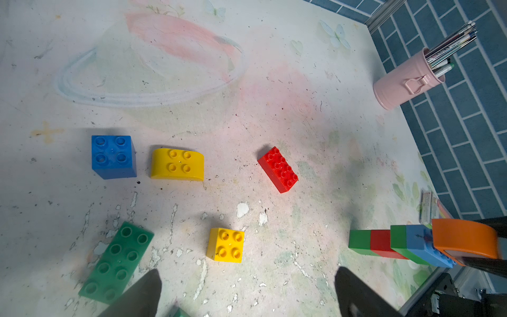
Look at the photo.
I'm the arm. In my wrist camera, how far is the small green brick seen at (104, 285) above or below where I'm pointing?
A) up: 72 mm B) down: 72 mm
B) down: 72 mm
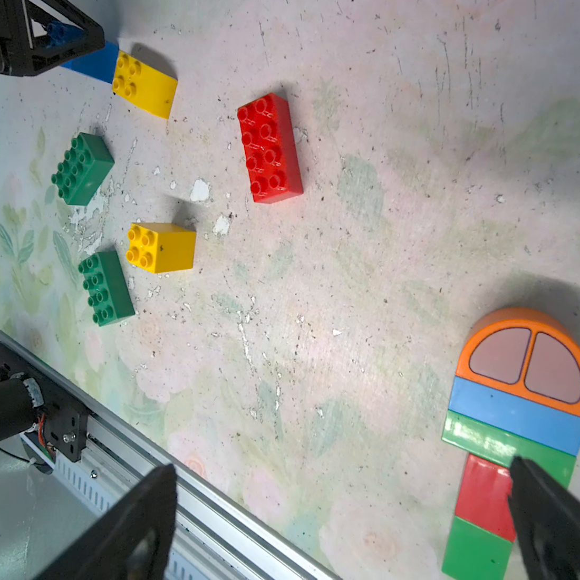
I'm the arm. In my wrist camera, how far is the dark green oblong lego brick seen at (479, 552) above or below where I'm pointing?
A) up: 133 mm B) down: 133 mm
B) down: 133 mm
